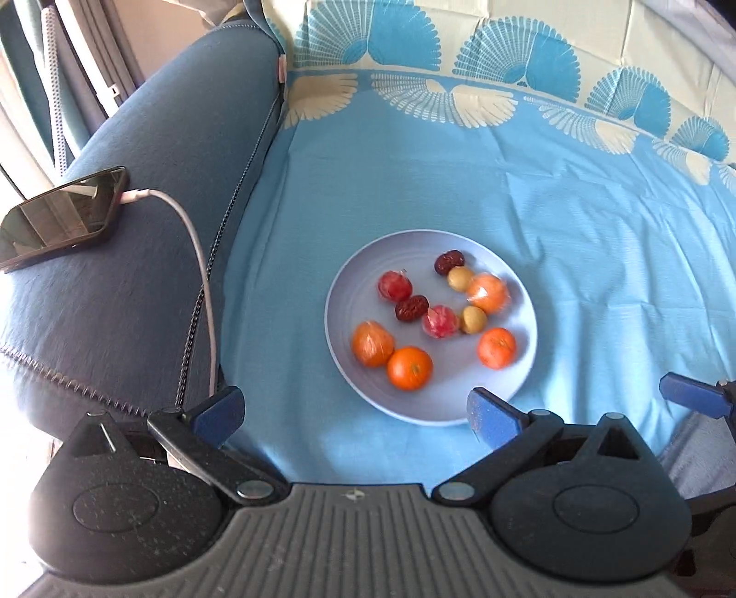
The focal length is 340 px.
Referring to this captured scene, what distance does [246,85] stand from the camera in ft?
1.266

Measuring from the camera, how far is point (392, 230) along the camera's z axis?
1.234 feet

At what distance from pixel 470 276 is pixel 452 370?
0.307 ft

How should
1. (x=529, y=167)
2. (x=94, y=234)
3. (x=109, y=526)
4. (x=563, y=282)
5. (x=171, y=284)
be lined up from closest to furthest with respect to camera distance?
(x=109, y=526) < (x=94, y=234) < (x=171, y=284) < (x=563, y=282) < (x=529, y=167)

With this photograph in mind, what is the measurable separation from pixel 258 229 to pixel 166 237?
147 mm

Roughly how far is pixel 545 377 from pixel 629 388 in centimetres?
11.2

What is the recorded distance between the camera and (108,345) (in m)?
0.185

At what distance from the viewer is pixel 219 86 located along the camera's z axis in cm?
34.2

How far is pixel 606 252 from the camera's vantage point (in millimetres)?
358

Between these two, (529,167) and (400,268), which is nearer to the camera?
(400,268)

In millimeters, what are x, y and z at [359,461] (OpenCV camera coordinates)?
(1, 129, 266)

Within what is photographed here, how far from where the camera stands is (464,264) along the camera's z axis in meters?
0.340

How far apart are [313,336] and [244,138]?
271 millimetres

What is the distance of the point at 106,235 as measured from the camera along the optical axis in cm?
19.1

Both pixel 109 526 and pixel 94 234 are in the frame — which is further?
pixel 94 234

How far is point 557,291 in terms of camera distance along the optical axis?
1.089 ft

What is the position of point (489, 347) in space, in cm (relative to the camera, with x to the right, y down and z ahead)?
(11.4, 3.5, 28.2)

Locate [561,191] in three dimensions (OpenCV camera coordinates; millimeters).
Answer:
(291, -167, 409)

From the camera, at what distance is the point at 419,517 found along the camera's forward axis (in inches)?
2.07

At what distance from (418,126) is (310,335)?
37.7 centimetres

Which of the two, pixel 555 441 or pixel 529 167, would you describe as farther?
pixel 529 167

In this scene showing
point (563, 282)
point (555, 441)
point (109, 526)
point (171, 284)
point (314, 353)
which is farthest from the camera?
point (563, 282)

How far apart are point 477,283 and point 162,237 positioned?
27.8 centimetres
